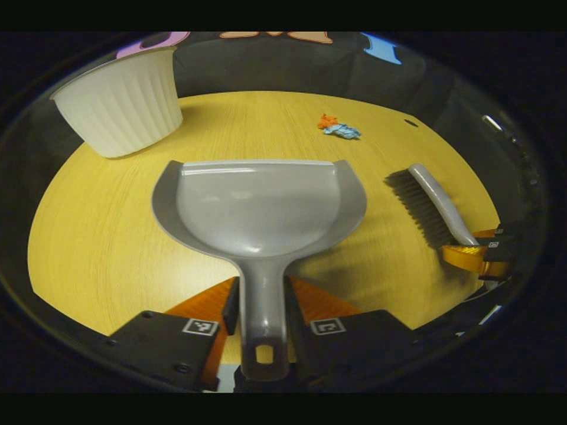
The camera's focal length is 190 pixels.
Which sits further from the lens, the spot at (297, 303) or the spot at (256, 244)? spot at (256, 244)
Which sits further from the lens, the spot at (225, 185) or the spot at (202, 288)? spot at (225, 185)
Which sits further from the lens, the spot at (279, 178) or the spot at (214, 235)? spot at (279, 178)
